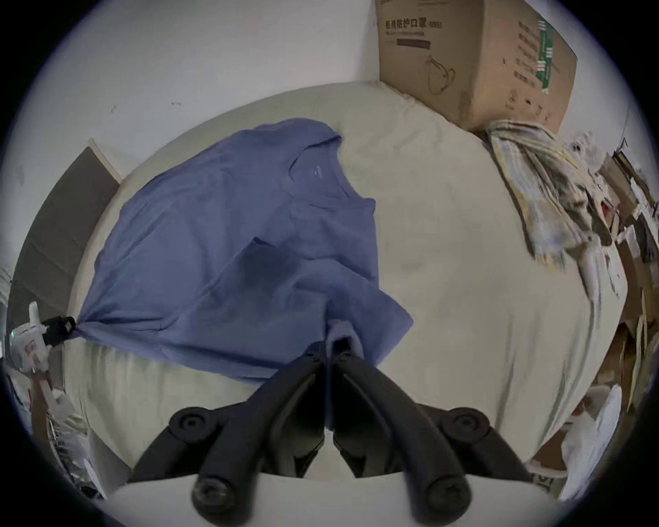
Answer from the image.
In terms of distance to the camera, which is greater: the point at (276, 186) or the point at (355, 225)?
point at (276, 186)
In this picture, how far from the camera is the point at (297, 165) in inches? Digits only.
10.6
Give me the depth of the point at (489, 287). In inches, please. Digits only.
6.3
